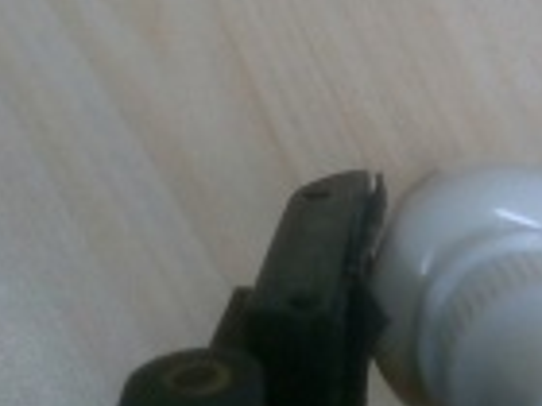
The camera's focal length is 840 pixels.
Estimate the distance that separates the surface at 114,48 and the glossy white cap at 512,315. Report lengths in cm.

Around 10.0 cm.

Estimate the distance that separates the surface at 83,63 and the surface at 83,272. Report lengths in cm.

Around 3.7 cm.

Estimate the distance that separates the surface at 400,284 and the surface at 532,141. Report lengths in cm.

Around 7.2 cm.

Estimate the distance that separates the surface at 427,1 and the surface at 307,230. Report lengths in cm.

Around 7.2 cm.

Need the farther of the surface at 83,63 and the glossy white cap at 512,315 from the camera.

Farther: the surface at 83,63

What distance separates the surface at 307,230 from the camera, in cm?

It's 9.2 cm away.

